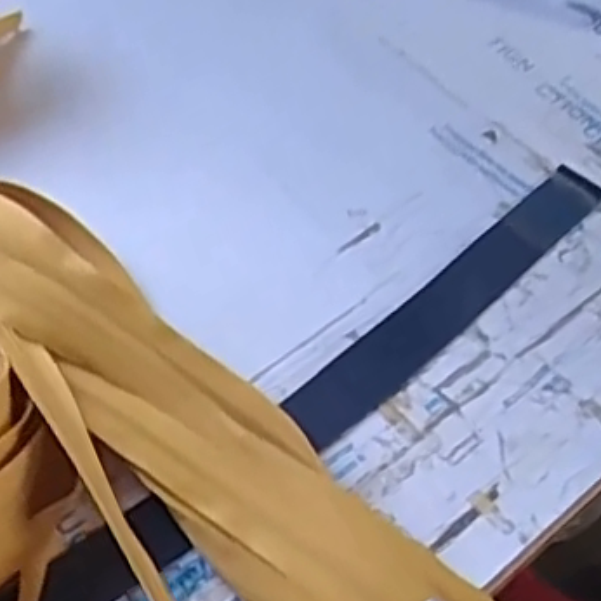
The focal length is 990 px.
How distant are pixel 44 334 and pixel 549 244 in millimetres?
317

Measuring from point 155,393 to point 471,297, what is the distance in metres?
0.209

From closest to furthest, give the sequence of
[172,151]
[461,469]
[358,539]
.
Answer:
1. [358,539]
2. [461,469]
3. [172,151]

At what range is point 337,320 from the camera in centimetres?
59.7

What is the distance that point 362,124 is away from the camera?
0.701m

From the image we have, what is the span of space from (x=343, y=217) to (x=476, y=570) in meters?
0.252

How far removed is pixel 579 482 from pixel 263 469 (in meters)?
0.177

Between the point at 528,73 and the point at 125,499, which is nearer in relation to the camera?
the point at 125,499

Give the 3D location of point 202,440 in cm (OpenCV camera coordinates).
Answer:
(-5.2, 7.4, 51.6)

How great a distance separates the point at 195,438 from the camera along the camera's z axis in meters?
0.516

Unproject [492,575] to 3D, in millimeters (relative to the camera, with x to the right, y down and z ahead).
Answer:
(100, 143, 502)

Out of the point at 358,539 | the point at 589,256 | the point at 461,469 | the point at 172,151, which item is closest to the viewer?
the point at 358,539

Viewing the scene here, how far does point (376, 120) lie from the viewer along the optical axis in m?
0.705

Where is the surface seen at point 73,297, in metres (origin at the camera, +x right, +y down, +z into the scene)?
(-0.121, -0.001, 0.532)

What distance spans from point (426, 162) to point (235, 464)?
0.275 metres

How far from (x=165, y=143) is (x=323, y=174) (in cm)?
13.3

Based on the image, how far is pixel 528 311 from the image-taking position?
1.988 ft

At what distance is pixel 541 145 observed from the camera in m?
0.693

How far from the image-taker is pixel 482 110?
71.1cm

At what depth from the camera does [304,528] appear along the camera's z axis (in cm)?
49.5

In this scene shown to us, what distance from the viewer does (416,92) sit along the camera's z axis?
72.6 cm

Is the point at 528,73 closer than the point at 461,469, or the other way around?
the point at 461,469

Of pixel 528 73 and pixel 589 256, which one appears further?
pixel 528 73
